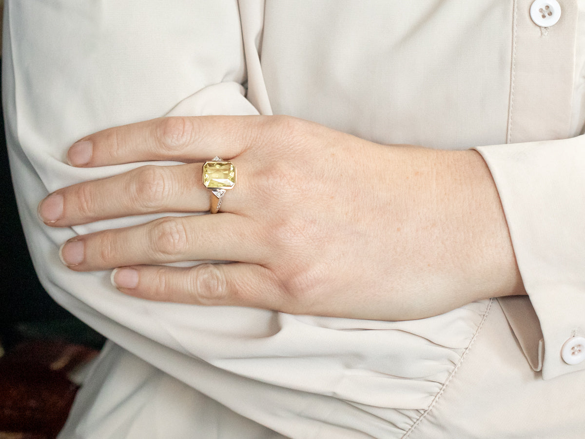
How far off is the ring at column 218, row 181 from the spot at pixel column 506, row 13? A rough figure will do.
Answer: About 13 cm
Estimate the camera's range to the ring at column 218, row 181. A rough figure will do.
Answer: About 24 cm
Range to the spot at pixel column 506, row 13? A rough figure will do.
Answer: About 25 cm
What's the distance from my viewpoint to the spot at pixel column 39, row 161? A rough figure will do.
Answer: About 25 cm
Can you estimate how far the spot at pixel column 59, row 0 is from the spot at pixel column 315, row 190? A rough figure will do.
Answer: About 13 cm
Work out how far the spot at pixel column 59, row 0 is from the camera's viewpoint. A rough figure will do.
Answer: About 25 cm
